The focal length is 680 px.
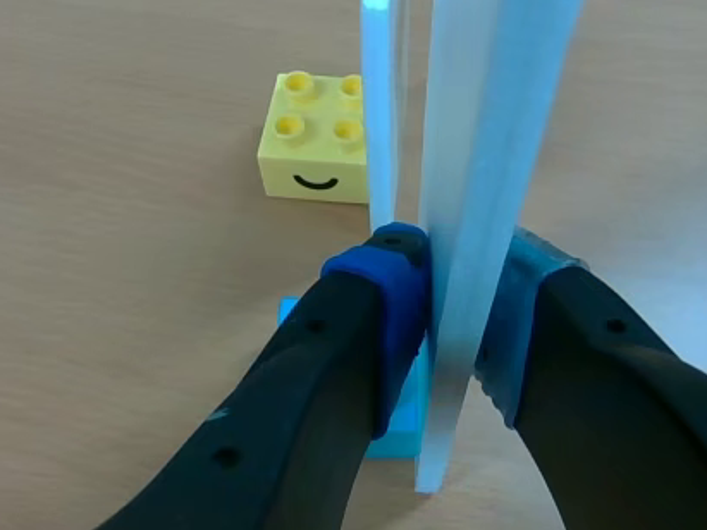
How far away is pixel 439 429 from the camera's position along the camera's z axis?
0.122m

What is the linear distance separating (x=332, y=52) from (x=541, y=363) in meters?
0.147

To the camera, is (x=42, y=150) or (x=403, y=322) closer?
(x=403, y=322)

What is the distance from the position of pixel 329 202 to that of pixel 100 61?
92mm

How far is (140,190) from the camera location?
193mm

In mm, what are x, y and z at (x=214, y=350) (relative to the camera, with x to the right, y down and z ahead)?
(-34, 21, 170)

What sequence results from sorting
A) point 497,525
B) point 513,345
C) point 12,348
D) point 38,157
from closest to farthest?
point 513,345 < point 497,525 < point 12,348 < point 38,157

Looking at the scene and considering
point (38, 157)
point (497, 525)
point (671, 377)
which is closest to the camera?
point (671, 377)

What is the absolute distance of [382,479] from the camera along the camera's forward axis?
0.155 metres

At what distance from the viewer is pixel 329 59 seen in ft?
0.703

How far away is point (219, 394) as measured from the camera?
165mm

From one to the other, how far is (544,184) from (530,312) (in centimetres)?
9.9

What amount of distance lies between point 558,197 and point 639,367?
0.385 feet

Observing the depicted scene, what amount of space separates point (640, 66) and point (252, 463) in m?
0.196

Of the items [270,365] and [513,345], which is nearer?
[270,365]

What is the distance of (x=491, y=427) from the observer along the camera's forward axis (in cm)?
15.9

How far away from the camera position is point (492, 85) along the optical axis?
62mm

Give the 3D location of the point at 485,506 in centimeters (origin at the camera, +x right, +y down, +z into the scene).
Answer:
(2.9, 5.3, 15.1)

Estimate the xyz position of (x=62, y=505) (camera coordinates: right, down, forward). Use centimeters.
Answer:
(-6.3, 5.2, 15.4)

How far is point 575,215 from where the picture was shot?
0.185 m

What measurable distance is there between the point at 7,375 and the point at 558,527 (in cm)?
13.3

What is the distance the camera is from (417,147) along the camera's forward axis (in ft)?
0.646

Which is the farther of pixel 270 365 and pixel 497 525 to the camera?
pixel 497 525
